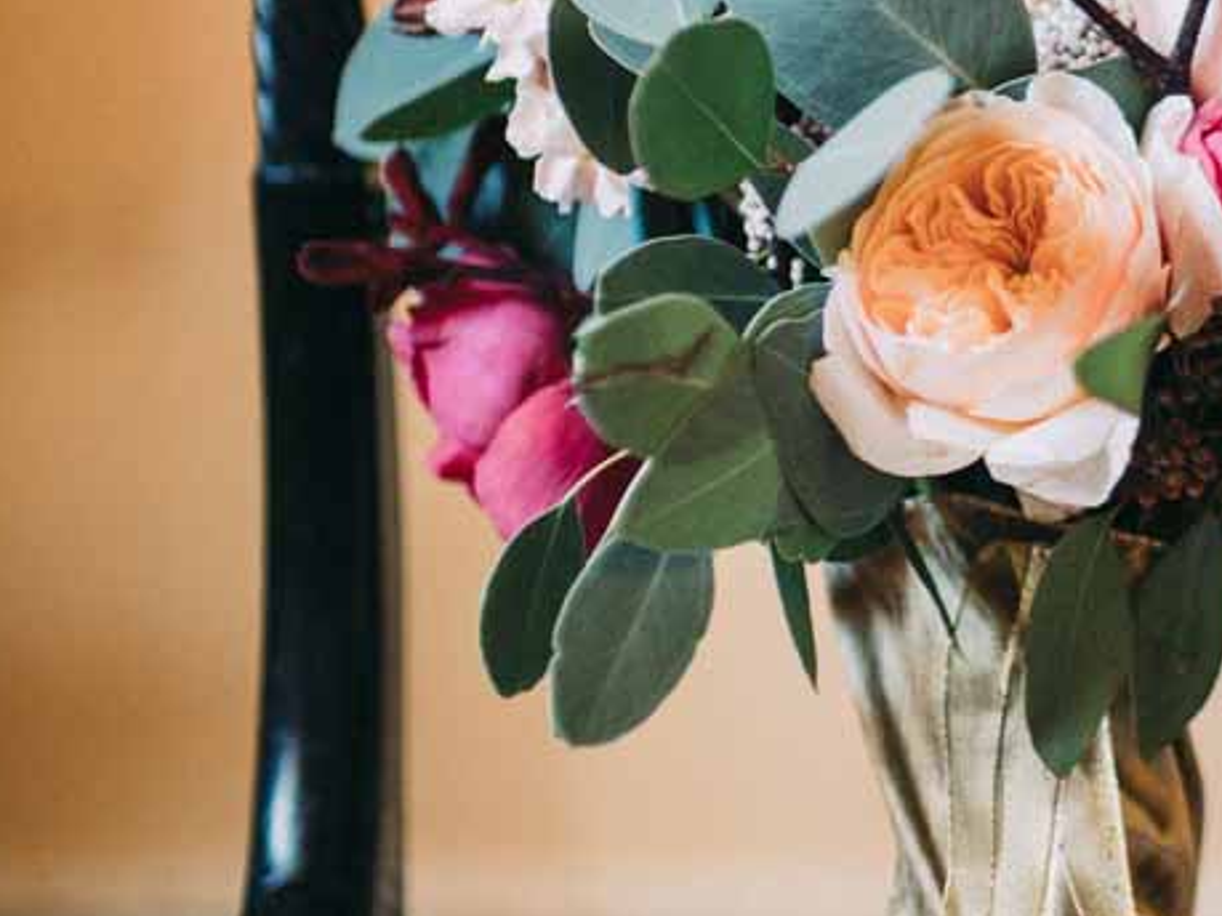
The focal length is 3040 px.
depth of the ivory ribbon wrap near (959, 696)
A) 45.0 centimeters
B) 70.6 centimeters
=> B
what is distance of the spot at pixel (1026, 195) to the camera
A) 62.1 centimeters
B) 225.5 centimeters
C) 118.3 centimeters
=> A
Would the peach garden rose near (1018, 288) be more than 130 centimeters from the camera in this shot?
A) Yes
B) No
=> B
Which is closest to the camera between the spot at pixel (147, 174) and the spot at pixel (1071, 552)?
A) the spot at pixel (1071, 552)
B) the spot at pixel (147, 174)
=> A
What's the range from the camera to the spot at pixel (1215, 270)?
A) 62.7 centimeters
B) 253.3 centimeters
C) 126.0 centimeters
D) 31.2 centimeters
=> A
Q: distance between the spot at pixel (1071, 552) and the peach garden rose near (1018, 288)?
A) 4.0 centimeters
B) 7.8 centimeters
C) 2.0 centimeters
D) 15.2 centimeters
=> B
